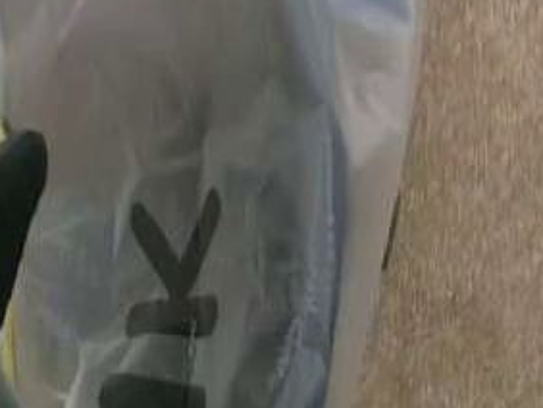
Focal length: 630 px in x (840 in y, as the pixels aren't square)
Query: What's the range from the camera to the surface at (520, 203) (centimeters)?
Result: about 36.2 cm
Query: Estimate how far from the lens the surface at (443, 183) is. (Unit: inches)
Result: about 14.5 in
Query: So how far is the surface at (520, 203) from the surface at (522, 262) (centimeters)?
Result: about 2.6 cm
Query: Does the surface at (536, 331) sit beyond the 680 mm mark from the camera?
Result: no
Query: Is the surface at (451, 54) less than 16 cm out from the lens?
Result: no
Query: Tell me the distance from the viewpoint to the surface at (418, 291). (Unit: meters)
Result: about 0.358 m
